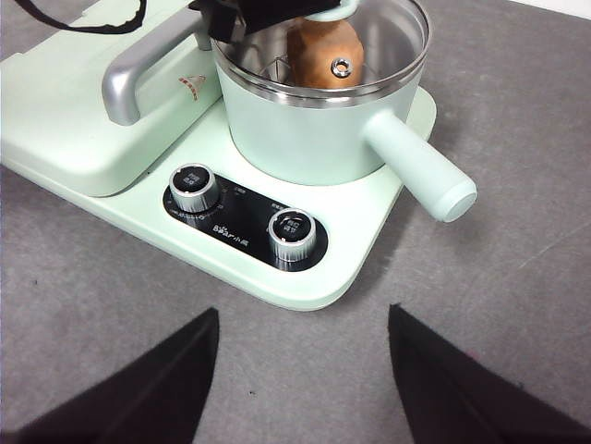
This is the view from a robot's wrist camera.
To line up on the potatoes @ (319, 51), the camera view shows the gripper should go up.
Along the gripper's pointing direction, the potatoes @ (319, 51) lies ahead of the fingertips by 22 centimeters.
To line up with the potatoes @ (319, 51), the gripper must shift right.
